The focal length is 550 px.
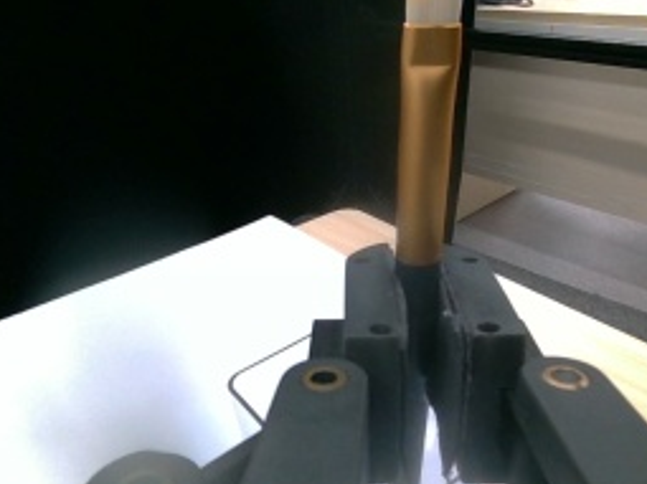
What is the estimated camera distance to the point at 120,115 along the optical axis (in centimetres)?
83.3

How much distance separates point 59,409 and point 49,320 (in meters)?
0.116

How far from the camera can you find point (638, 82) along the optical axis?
1.181 meters

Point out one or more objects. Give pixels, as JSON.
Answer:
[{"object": "brush", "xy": [427, 133]}]

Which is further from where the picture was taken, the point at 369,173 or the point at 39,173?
the point at 369,173

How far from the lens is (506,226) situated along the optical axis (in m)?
1.846

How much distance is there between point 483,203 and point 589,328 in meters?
1.559

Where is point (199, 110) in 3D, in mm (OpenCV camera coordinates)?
(-197, -211, 904)

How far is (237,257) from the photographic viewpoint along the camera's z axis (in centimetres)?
52.0

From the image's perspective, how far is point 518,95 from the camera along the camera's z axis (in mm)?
1425

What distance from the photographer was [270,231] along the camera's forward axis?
0.562 meters

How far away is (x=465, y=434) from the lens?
3.00 inches

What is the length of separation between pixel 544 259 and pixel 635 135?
516mm

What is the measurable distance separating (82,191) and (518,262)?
1.262 metres

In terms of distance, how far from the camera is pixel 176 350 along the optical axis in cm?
40.8

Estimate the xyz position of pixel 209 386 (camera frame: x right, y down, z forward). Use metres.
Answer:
(-0.075, 0.096, 0.369)

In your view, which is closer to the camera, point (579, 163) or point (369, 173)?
point (369, 173)

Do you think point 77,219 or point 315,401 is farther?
point 77,219
